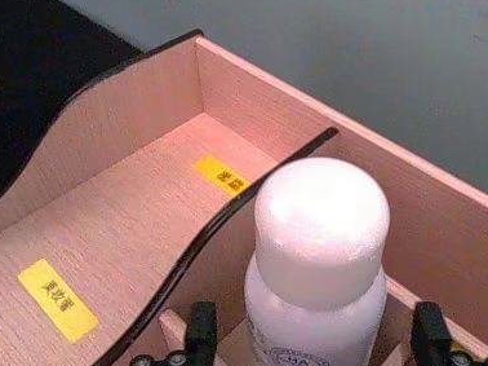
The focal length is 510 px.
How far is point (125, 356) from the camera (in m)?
0.198
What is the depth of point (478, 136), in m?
0.311
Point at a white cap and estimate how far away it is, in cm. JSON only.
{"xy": [322, 212], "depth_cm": 12.7}
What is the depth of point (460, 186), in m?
0.211
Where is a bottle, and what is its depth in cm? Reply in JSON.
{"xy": [315, 279], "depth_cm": 12.7}
